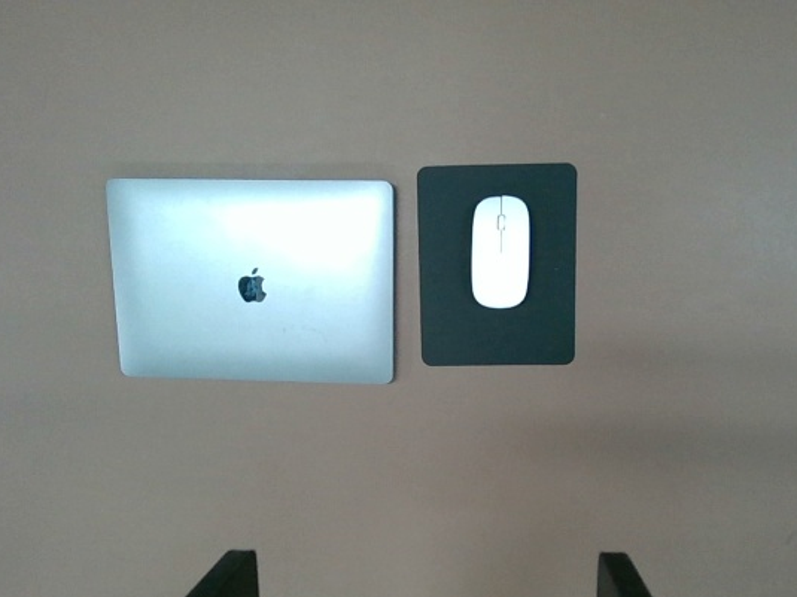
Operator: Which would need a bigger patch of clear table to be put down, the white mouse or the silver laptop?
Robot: the silver laptop
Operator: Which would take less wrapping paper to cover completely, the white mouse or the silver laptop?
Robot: the white mouse
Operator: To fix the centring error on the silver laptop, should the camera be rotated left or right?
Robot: left
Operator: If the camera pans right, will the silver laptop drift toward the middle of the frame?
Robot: no
